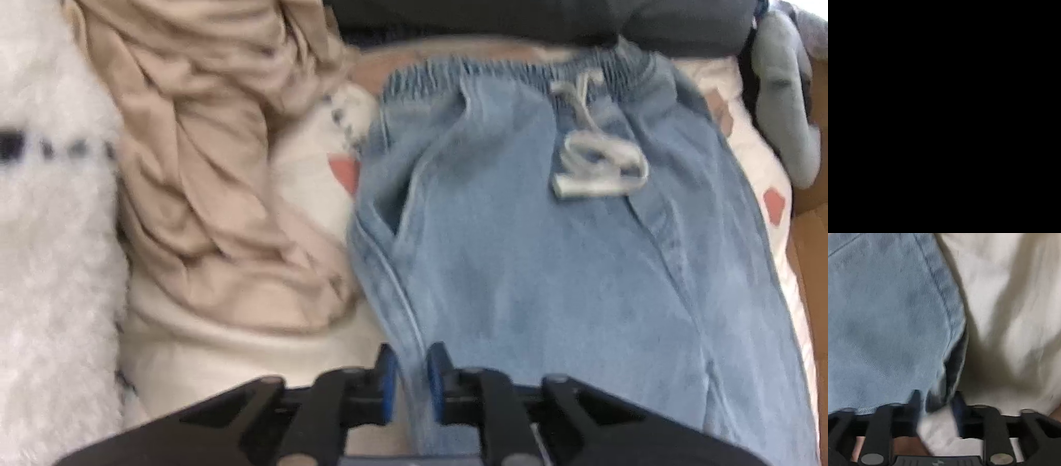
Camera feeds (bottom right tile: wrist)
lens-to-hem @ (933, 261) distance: 17.5 centimetres
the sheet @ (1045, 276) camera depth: 15.4 centimetres
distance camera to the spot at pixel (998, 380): 20.5 centimetres
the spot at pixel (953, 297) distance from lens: 18.4 centimetres
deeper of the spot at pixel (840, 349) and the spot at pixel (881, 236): The spot at pixel (840, 349)
